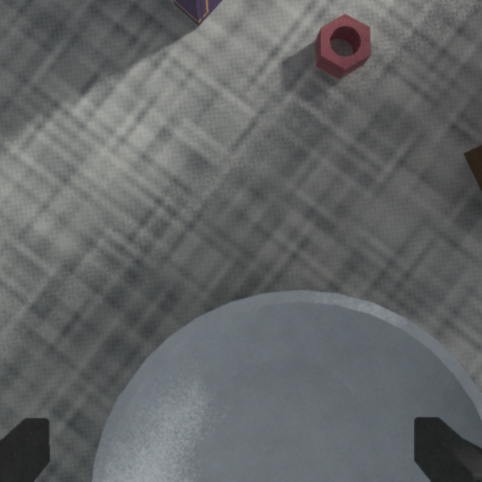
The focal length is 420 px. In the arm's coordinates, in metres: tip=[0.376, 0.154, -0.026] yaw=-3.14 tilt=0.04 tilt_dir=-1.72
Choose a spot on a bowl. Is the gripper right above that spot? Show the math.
Bowl: at (289, 397)
Spot straight below the gripper: (230, 403)
Gap right in the picture ≈ 0.020 m
Gap up in the picture ≈ 0.003 m
Picture right, in the arm's axes = (cos(yaw), sin(yaw)) = (cos(-3.14), sin(-3.14)) = (-1.000, -0.002)
Picture up, in the arm's axes = (-sin(yaw), cos(yaw)) = (0.002, -1.000)
Move = gap right × picture right + gap up × picture up = 0.020 × (-1.000, -0.002) + 0.003 × (0.002, -1.000) = (-0.020, -0.003) m
Goal = tip + move = (0.376, 0.154) + (-0.020, -0.003) = (0.356, 0.151) m
Distance to move = √((-0.020)² + (-0.003)²) = 0.02022 m
Lined up (within 0.02 m)? 0.02022 ≥ 0.02, so no
